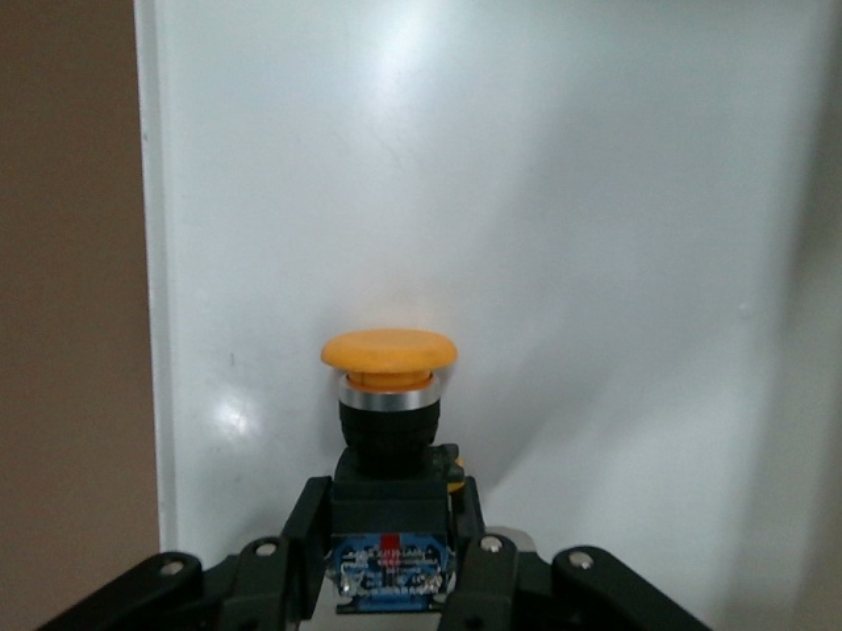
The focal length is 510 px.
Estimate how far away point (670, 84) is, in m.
0.165
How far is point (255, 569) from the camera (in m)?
0.108
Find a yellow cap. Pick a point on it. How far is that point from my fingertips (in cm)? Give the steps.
Where the fingertips would meet: at (390, 502), depth ≈ 16.4 cm
Yellow cap: at (378, 358), depth ≈ 14.5 cm
Ahead = object depth - fingertip depth = 14.5 - 16.4 = -1.9 cm
Right of the fingertips ≈ -0.2 cm
Down from the fingertips ≈ -4.8 cm
Straight-line distance = √(ahead² + right² + down²) = √((-1.9)² + (-0.2)² + (-4.8)²) = 5.2 cm
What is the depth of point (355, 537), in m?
0.142
